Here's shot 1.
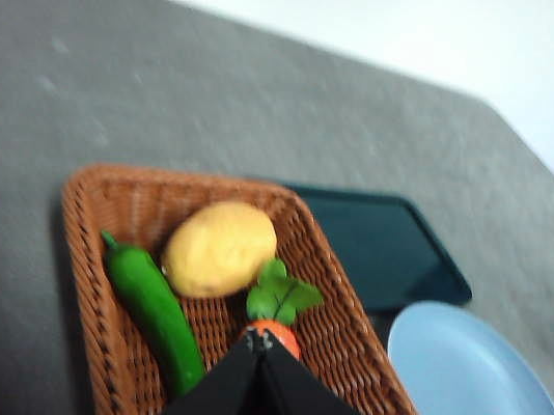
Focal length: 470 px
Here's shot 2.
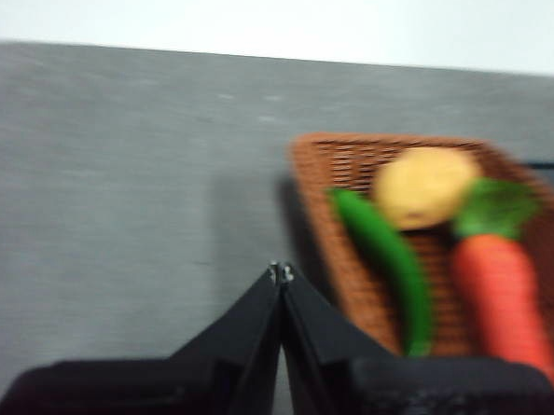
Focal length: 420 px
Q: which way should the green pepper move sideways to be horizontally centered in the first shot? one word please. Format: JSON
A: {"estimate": "right"}
